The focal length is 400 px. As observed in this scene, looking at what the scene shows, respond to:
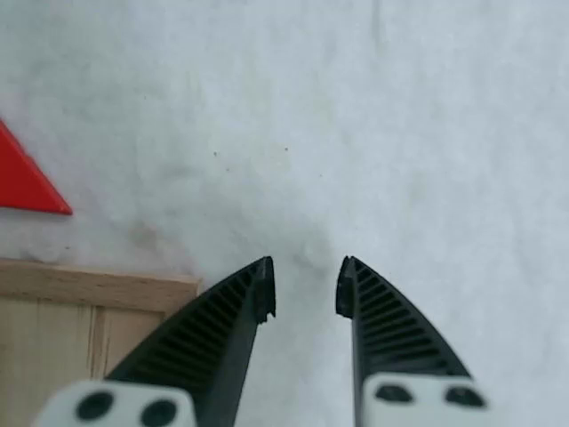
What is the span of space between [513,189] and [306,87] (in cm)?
8.2

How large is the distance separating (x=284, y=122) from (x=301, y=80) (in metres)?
0.015

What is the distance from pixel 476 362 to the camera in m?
0.148

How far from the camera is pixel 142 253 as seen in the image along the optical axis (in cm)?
13.8

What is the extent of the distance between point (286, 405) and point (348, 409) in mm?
22

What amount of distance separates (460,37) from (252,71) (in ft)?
0.235

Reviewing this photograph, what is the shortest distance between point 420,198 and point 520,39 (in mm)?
64

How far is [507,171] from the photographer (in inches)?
5.62

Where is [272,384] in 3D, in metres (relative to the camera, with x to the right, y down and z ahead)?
(-0.008, 0.060, 0.142)

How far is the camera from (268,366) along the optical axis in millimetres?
142

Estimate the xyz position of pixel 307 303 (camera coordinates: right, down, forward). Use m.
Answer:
(0.004, 0.032, 0.141)

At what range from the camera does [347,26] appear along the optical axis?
13.2cm

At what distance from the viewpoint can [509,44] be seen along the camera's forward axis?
5.46 inches

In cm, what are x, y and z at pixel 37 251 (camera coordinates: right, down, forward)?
(-8.5, 1.2, 13.3)

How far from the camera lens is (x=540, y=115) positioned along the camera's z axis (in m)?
0.142

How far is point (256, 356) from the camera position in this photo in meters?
0.141

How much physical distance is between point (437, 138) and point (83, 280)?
0.127 metres

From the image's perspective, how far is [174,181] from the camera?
13.5 centimetres
